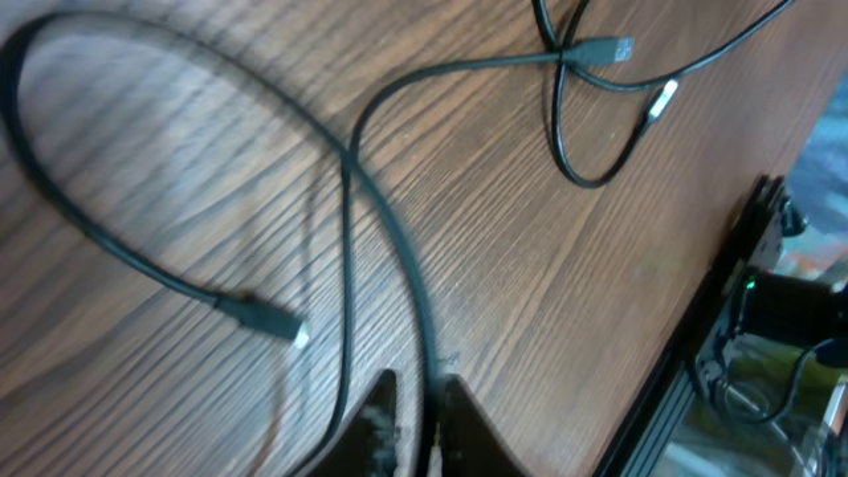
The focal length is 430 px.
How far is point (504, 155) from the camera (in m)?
0.234
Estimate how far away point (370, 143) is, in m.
0.185
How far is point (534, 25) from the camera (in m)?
0.230
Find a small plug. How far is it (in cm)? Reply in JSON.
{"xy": [257, 316], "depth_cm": 17.0}
